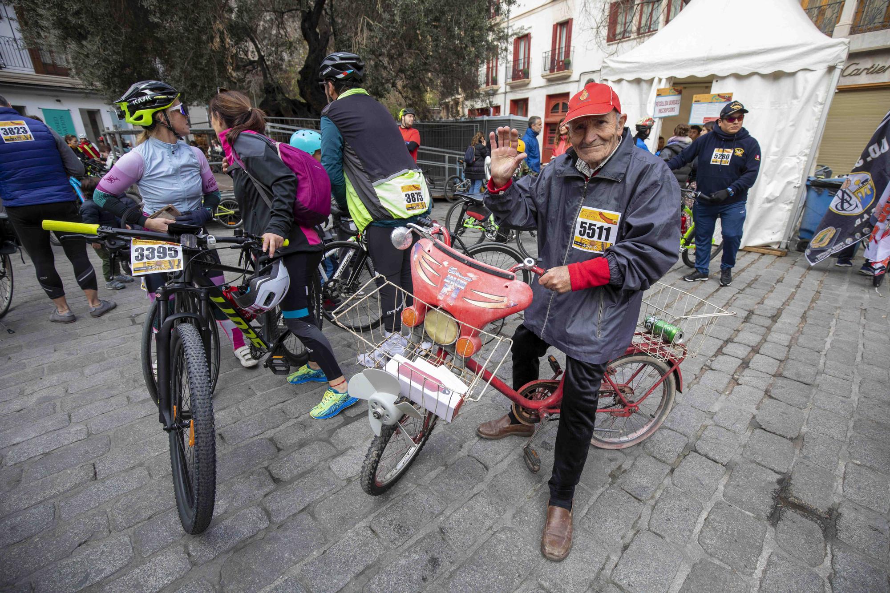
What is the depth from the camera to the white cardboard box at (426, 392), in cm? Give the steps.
Opposite edges: (389, 360), (462, 404)
Real size parallel to the image plane ≈ 33.1 cm
Apparent size = sqrt((462 - 389)^2 + (404 - 360)^2) = 85 px
Focal length ≈ 410 px
Distance = focal length * real size / apparent size = 410 * 33.1 / 85 = 159.7 cm
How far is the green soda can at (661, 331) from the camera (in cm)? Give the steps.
Opposite edges: (644, 321), (683, 339)
Real size parallel to the image plane ≈ 24.3 cm
Apparent size = sqrt((683 - 644)^2 + (339 - 321)^2) = 43 px
Distance = focal length * real size / apparent size = 410 * 24.3 / 43 = 231.7 cm
